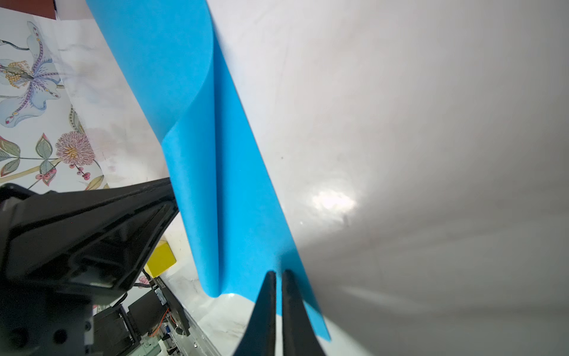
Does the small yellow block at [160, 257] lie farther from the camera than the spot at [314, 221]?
yes
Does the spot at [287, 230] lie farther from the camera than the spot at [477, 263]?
yes
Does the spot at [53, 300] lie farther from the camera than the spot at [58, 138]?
no
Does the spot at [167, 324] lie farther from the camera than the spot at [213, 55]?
yes
